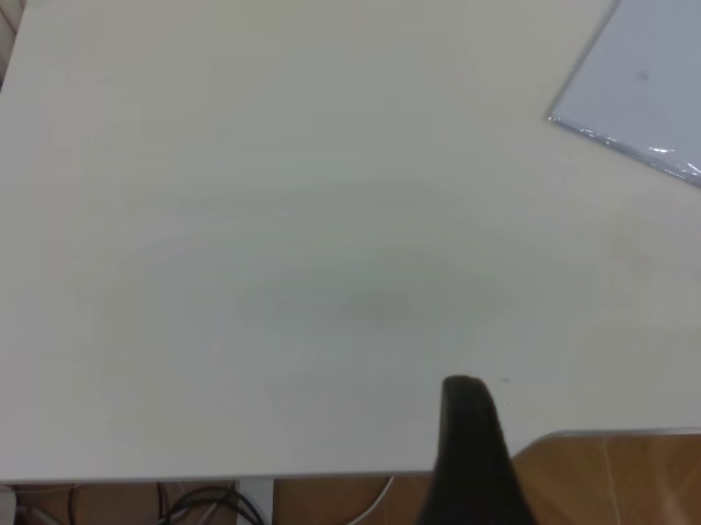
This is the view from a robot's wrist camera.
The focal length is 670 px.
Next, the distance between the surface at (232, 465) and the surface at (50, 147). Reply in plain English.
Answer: From the surface at (232, 465) to the surface at (50, 147) it is 29.6 cm.
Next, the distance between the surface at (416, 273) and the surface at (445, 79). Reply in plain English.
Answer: From the surface at (416, 273) to the surface at (445, 79) it is 18.2 cm.
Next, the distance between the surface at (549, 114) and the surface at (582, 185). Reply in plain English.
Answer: From the surface at (549, 114) to the surface at (582, 185) it is 7.0 cm.
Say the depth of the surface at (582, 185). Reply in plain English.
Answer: The distance from the camera to the surface at (582, 185) is 51.8 cm.
